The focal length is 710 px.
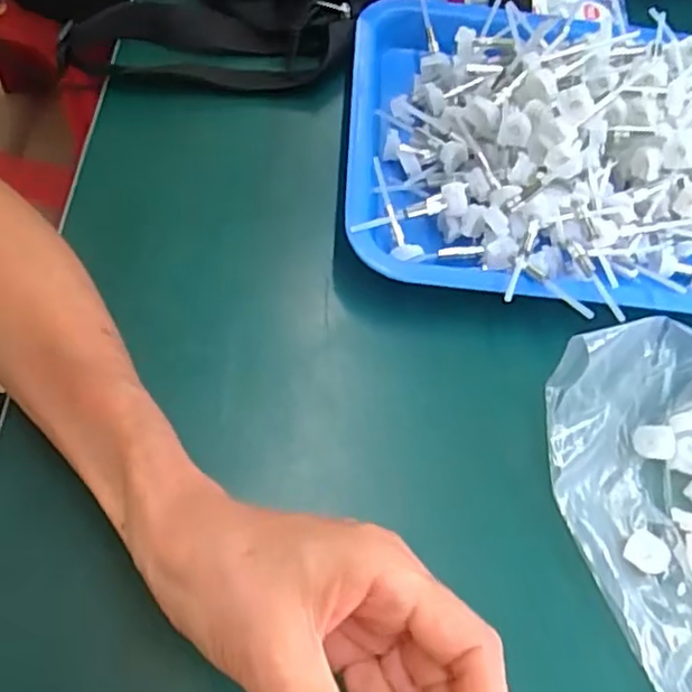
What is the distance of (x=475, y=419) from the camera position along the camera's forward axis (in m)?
0.356

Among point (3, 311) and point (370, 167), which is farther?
point (370, 167)

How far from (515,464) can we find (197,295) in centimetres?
18.4

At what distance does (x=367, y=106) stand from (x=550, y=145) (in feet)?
0.371

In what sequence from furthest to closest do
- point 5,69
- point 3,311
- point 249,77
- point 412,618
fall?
1. point 5,69
2. point 249,77
3. point 3,311
4. point 412,618

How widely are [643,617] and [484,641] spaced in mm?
144

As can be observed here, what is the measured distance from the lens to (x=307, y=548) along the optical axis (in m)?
0.232

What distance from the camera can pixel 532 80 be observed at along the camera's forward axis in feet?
1.304

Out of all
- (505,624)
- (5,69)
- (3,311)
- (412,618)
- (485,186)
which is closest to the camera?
(412,618)

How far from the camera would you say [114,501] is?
0.259 metres

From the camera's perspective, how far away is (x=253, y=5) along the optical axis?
47.4cm

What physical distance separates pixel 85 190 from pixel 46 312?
0.452 ft

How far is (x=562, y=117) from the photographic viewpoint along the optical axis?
382 millimetres

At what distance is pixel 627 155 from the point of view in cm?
41.6

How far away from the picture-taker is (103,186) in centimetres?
40.5

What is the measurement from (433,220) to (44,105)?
4.030 feet

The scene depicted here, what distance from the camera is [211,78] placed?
0.454 metres

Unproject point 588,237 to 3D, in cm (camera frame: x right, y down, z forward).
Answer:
(13.3, -6.0, 39.6)

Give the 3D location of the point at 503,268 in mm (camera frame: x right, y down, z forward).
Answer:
(84, -42, 387)

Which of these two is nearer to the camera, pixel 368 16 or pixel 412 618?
pixel 412 618

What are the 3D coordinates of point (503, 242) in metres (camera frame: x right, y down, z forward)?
(0.084, -0.056, 0.384)

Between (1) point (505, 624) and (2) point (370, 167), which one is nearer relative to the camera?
(1) point (505, 624)

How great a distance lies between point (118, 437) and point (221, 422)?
0.293 ft
